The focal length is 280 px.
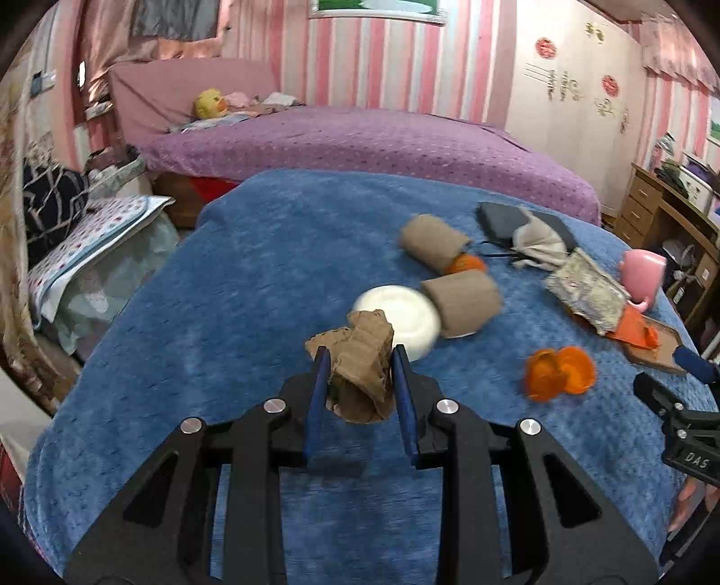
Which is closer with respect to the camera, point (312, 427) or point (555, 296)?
point (312, 427)

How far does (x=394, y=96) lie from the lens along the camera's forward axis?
2292 millimetres

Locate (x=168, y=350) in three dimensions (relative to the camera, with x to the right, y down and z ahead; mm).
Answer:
(-135, 45, 159)

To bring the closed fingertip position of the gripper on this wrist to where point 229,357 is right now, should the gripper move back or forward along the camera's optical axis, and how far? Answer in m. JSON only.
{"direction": "forward", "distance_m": 0.035}

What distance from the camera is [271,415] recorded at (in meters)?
0.07

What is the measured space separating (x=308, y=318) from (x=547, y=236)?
0.28 metres

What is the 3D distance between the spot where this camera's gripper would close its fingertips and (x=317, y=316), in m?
0.08

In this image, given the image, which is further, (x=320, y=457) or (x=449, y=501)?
(x=320, y=457)

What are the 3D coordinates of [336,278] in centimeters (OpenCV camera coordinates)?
(-1.9, -0.7, 23.3)

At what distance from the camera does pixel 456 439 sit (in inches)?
2.39

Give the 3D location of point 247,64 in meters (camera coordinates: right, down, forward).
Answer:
(-1.013, -2.009, 1.756)

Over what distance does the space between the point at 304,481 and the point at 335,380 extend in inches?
2.38

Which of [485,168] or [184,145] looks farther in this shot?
[184,145]

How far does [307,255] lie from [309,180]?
0.18 m

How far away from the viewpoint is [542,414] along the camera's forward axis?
145 mm

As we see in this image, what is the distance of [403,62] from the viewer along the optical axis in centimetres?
204.1

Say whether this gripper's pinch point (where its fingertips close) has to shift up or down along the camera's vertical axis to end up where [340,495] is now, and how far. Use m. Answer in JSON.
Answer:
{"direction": "down", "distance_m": 0.065}

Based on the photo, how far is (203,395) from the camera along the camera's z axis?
0.456 ft

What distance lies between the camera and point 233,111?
1520 millimetres

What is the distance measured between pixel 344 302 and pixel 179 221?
1.33 m

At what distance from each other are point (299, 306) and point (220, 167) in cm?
103.8

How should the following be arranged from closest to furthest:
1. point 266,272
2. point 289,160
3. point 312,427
point 312,427 < point 266,272 < point 289,160

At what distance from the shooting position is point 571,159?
5.824 ft

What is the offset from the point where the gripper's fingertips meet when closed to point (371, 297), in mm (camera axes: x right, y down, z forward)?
(8, -27, 68)

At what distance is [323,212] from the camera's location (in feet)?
1.03

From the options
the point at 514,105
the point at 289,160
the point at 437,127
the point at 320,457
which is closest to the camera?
the point at 320,457

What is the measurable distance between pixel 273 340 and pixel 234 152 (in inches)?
39.96
